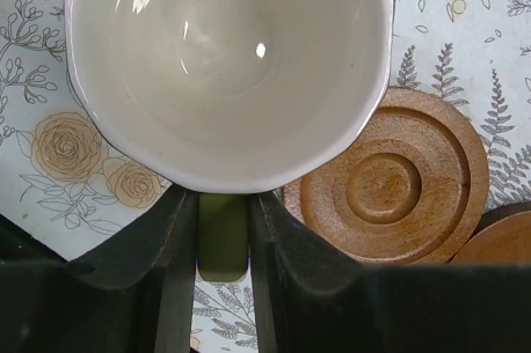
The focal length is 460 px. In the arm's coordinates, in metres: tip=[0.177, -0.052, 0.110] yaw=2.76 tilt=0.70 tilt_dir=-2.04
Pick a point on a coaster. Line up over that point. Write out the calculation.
Coaster: at (402, 198)
Spot straight below the gripper: (223, 187)
Error right in the picture ≈ 0.103 m
Error up in the picture ≈ -0.035 m
Picture right, in the arm's axes = (cos(yaw), sin(yaw)) = (cos(2.76), sin(2.76)) = (-0.928, 0.372)
Picture up, in the arm's axes = (-sin(yaw), cos(yaw)) = (-0.372, -0.928)
Move = error right × picture right + error up × picture up = 0.103 × (-0.928, 0.372) + (-0.035) × (-0.372, -0.928) = (-0.083, 0.071) m
Goal = tip + move = (0.177, -0.052) + (-0.083, 0.071) = (0.094, 0.019) m
Length of the move = √((-0.083)² + 0.071²) = 0.109 m
Lined up already (within 0.02 m)? 0.109 ≥ 0.02, so no
